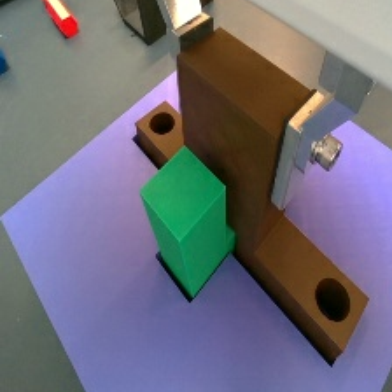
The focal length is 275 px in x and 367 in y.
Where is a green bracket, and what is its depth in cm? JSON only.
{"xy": [182, 217], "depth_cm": 12.3}
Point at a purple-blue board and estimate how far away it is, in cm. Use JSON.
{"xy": [88, 279], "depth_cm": 17.0}
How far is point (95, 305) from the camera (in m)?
0.163
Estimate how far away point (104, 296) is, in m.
0.165
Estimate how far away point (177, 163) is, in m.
0.136
